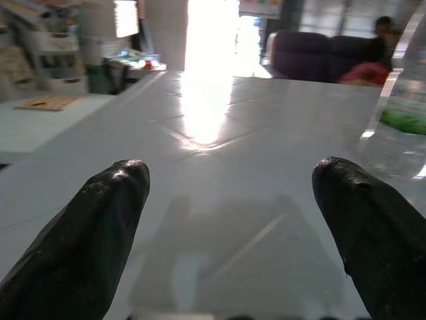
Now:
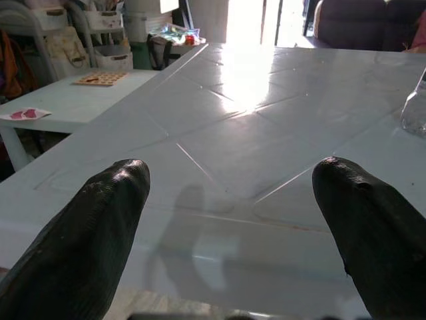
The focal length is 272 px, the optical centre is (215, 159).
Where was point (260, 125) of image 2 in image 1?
[221, 168]
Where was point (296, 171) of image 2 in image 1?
[264, 230]
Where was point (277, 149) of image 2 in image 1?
[241, 201]
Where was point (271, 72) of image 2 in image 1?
[230, 103]
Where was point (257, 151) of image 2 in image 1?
[218, 204]
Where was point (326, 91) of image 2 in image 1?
[287, 125]
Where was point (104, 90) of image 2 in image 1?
[51, 115]
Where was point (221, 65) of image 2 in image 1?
[180, 94]
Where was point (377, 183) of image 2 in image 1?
on the gripper
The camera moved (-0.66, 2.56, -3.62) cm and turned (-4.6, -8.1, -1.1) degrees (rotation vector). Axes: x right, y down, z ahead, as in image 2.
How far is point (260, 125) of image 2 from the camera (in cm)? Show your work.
Same point in image 1: (221, 168)
Lens distortion: small
Without the rotation = (221, 168) rotated by (4.6, 8.1, 1.1) degrees = (260, 147)
Shift in y = 147 - 125 = 22 px
Pixels from centre = 147 - 159 = -12 px
Depth = (focal length * move down - pixels from centre * move ahead) / shift = (272 * 2.56 - (-12) * (-3.62)) / 22 = (696.32 - 43.44) / 22 = 652.88 / 22 = 29.7 cm
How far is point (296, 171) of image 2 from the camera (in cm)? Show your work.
Same point in image 1: (264, 230)
Lens distortion: small
Without the rotation = (264, 230) rotated by (4.6, 8.1, 1.1) degrees = (303, 210)
Shift in y = 210 - 171 = 39 px
Pixels from centre = 210 - 159 = 51 px
Depth = (focal length * move down - pixels from centre * move ahead) / shift = (272 * 2.56 - 51 * (-3.62)) / 39 = (696.32 - (-184.62)) / 39 = 880.94 / 39 = 22.6 cm
